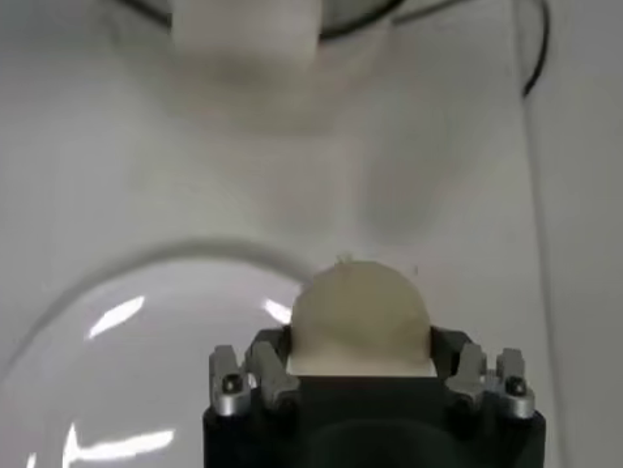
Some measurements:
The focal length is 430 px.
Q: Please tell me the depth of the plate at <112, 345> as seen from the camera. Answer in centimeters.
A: The depth is 36.3 cm.
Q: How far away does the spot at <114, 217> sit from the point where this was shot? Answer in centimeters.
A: Close to 39.7 cm.
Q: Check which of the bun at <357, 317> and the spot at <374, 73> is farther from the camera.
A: Probably the spot at <374, 73>.
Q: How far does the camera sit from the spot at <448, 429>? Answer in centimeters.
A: It's 13.4 cm away.
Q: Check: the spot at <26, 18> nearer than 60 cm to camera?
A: yes
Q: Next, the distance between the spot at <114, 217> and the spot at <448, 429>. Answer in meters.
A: Just about 0.352 m.
